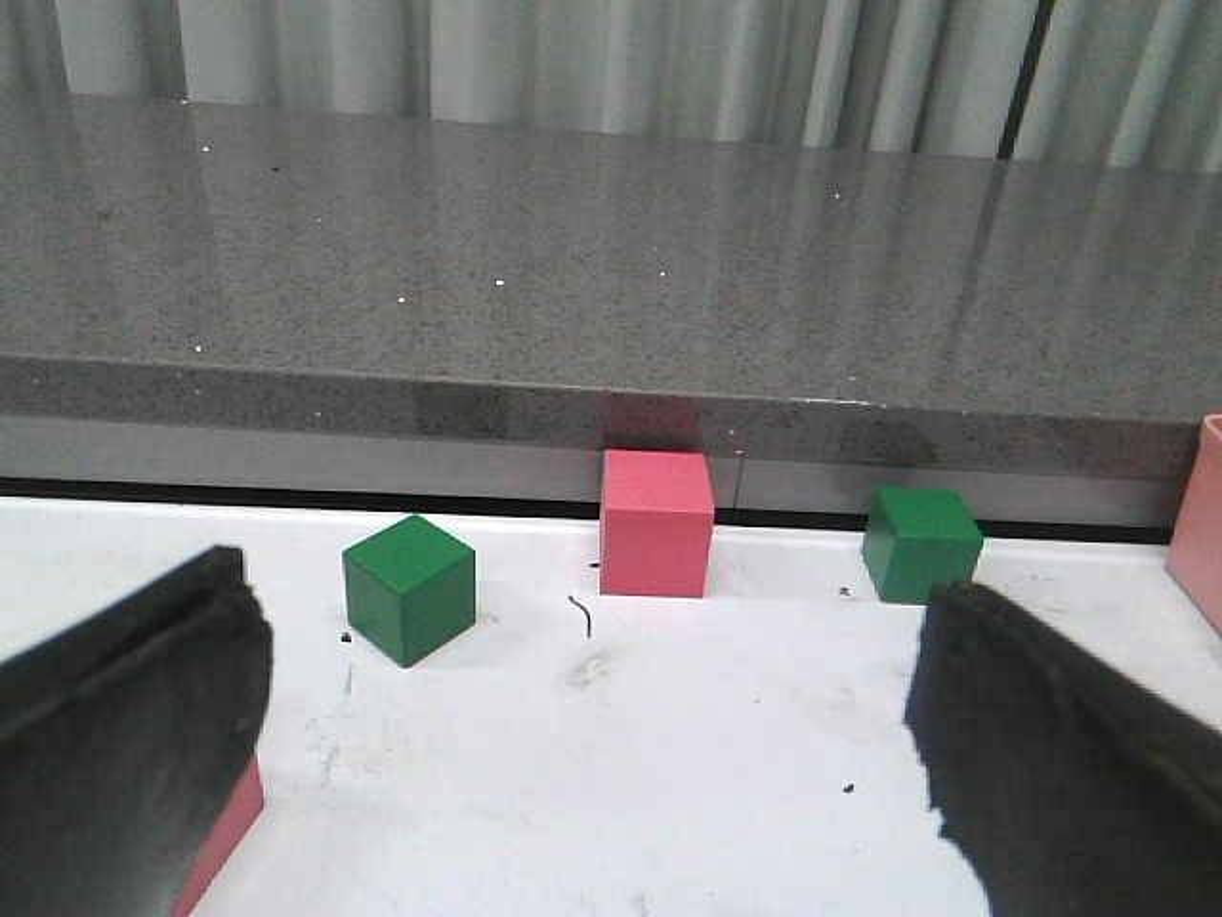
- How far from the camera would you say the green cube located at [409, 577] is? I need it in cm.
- 45.5cm
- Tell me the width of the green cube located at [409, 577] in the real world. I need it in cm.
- 7.3cm
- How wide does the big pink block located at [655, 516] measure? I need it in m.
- 0.060m
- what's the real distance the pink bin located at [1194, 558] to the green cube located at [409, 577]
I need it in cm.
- 45.0cm
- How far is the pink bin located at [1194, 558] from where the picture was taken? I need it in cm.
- 55.3cm
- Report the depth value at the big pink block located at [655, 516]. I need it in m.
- 0.500m
